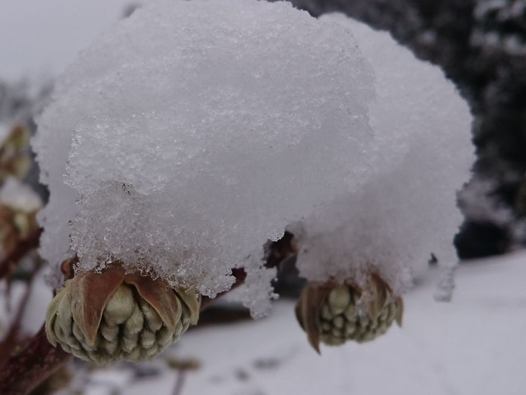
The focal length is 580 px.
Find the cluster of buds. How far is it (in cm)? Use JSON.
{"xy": [119, 315], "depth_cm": 8.6}
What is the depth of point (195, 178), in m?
0.087
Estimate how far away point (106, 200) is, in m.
0.086
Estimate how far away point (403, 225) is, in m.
0.116
